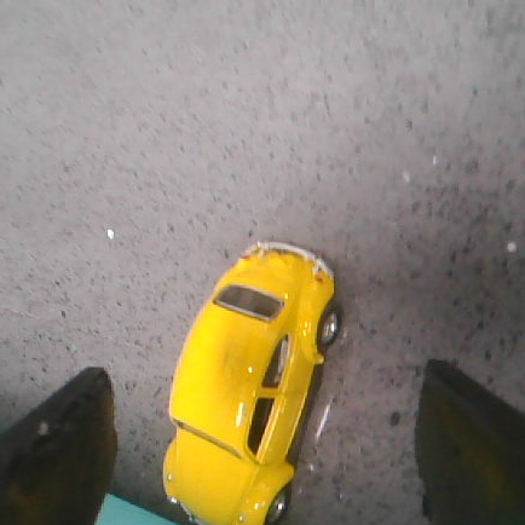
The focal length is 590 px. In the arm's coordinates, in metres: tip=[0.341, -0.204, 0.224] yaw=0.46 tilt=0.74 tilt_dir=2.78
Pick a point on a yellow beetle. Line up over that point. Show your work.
Yellow beetle: at (265, 327)
Going straight down, the gripper lands at: (414, 408)
Gap right in the image ≈ -0.039 m
Gap up in the image ≈ 0.026 m
Image right, in the arm's axes = (cos(yaw), sin(yaw)) = (cos(0.46), sin(0.46)) = (0.896, 0.444)
Image up, in the arm's axes = (-sin(yaw), cos(yaw)) = (-0.444, 0.896)
Move = gap right * image right + gap up * image up = -0.039 * (0.896, 0.444) + 0.026 * (-0.444, 0.896) = (-0.046, 0.006) m
New position = tip + move = (0.341, -0.204) + (-0.046, 0.006) = (0.295, -0.198) m
Length of the move = sqrt((-0.046)^2 + 0.006^2) = 0.046 m
Lined up before the move (within 0.02 m)? 0.046 >= 0.02, so no
